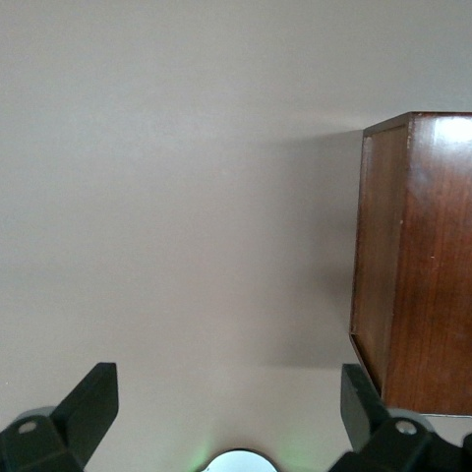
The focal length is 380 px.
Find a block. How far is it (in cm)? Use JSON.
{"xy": [458, 314], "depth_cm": 42.2}
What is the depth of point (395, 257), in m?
0.42
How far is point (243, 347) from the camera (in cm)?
67.0
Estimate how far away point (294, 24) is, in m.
0.57
